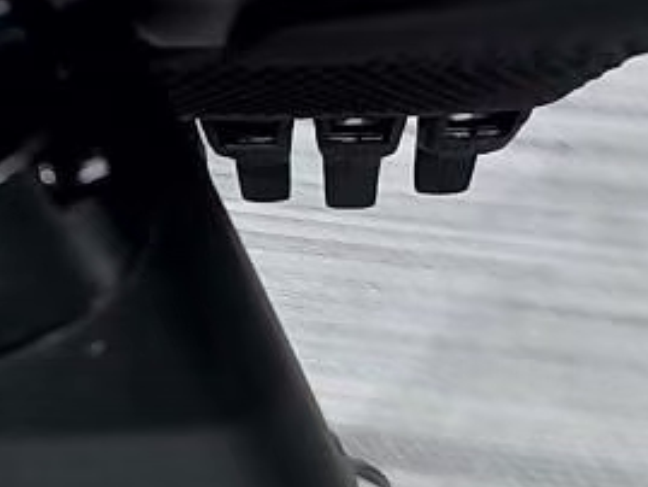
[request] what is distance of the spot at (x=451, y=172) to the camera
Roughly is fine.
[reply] 151 millimetres
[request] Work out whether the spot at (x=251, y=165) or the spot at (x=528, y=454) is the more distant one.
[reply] the spot at (x=528, y=454)
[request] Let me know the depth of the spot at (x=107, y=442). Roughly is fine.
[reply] 58 millimetres
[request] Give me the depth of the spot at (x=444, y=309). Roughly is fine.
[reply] 636 millimetres
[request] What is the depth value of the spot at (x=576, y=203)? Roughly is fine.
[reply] 649 millimetres
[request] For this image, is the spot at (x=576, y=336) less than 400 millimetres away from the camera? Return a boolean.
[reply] false
